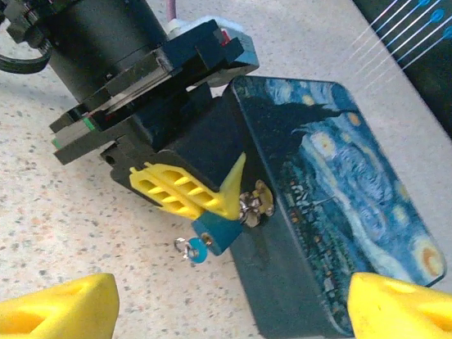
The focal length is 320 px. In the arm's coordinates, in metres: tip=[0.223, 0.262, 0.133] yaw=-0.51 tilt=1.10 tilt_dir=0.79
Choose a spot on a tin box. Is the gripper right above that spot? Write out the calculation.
Tin box: pixel (334, 183)
Where the gripper would land: (131, 332)
Gap right in the picture ≈ 0.104 m
Gap up in the picture ≈ 0.088 m
Picture right, in the arm's axes = (cos(yaw), sin(yaw)) = (cos(-0.51), sin(-0.51)) = (0.873, -0.488)
Picture up, in the arm's axes = (-sin(yaw), cos(yaw)) = (0.488, 0.873)
Move = gap right × picture right + gap up × picture up = 0.104 × (0.873, -0.488) + 0.088 × (0.488, 0.873) = (0.134, 0.026) m
Target = tip + move = (0.223, 0.262) + (0.134, 0.026) = (0.357, 0.288) m
Distance to move = √(0.134² + 0.026²) = 0.136 m
Lined up (within 0.02 m)? 0.136 ≥ 0.02, so no
